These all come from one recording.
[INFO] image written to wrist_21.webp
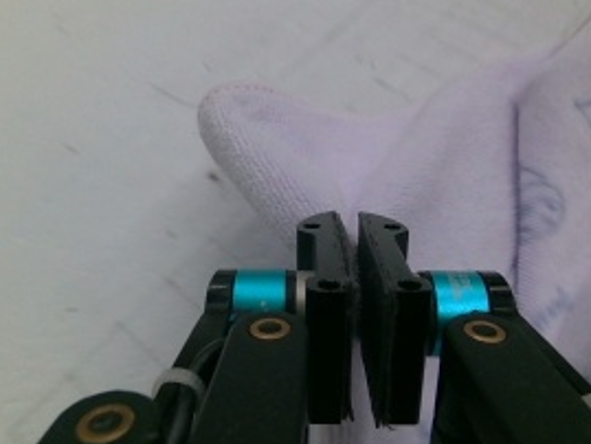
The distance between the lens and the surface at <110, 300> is 15 cm.
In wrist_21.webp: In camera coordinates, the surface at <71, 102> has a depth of 20 cm.
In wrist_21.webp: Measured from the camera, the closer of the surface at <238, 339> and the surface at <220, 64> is the surface at <238, 339>.
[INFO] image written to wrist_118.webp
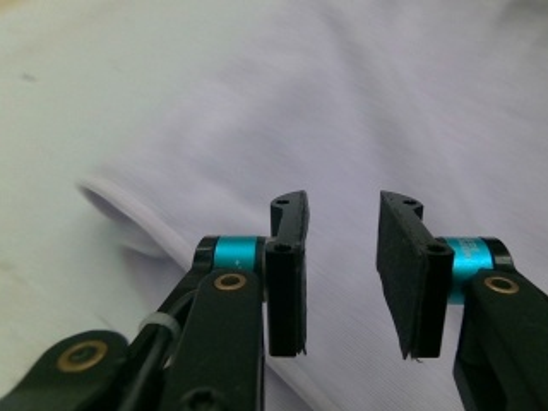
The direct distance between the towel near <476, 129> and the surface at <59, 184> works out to 23 cm.
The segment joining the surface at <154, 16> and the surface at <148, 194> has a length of 18 cm.
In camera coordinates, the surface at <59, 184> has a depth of 20 cm.
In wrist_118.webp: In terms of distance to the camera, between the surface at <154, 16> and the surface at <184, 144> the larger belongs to the surface at <154, 16>.
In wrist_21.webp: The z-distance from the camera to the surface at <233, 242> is 16 cm.
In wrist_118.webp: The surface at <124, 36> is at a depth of 28 cm.
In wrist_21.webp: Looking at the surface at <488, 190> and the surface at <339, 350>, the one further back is the surface at <488, 190>.
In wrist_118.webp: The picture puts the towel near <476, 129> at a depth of 21 cm.
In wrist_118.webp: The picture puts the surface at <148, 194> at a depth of 19 cm.
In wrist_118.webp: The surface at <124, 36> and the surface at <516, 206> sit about 28 cm from each other.
